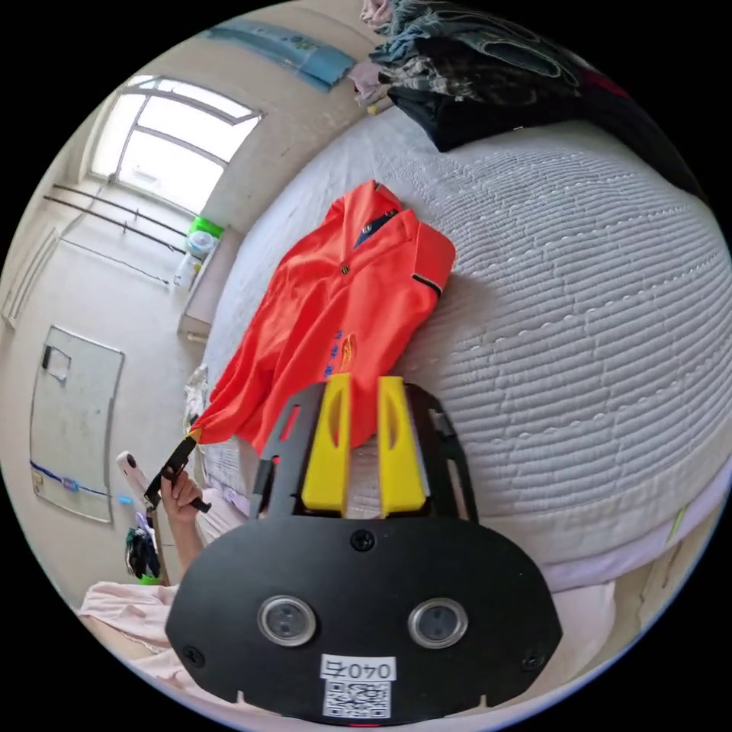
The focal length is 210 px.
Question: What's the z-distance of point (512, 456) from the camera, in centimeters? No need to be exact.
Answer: 13 cm.

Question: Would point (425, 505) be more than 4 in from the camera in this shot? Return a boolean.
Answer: False

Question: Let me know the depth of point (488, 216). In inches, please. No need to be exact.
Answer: 7 in.

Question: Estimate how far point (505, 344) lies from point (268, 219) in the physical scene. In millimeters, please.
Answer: 1804 mm.

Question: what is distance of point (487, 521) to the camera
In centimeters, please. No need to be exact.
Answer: 12 cm.

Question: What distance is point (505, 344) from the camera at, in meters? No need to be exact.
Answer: 0.15 m.

